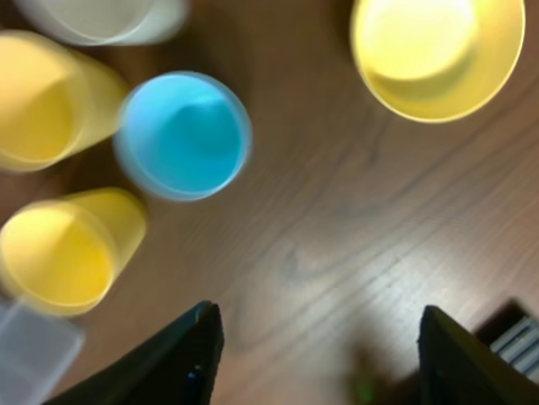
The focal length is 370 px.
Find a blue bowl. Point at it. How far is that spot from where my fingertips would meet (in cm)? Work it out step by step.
Where the fingertips would meet: at (314, 335), depth ≈ 9.5 cm
Blue bowl: at (182, 140), depth ≈ 28.8 cm
Ahead = object depth - fingertip depth = 28.8 - 9.5 = 19.3 cm
Right of the fingertips ≈ -10.5 cm
Down from the fingertips ≈ -8.3 cm
Total distance = √(ahead² + right² + down²) = √(19.3² + (-10.5)² + (-8.3)²) = 23.5 cm
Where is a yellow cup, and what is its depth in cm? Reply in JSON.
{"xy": [67, 241], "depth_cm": 28.5}
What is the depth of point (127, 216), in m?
0.289
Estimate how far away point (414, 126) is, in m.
0.308
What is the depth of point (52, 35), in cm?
27.8
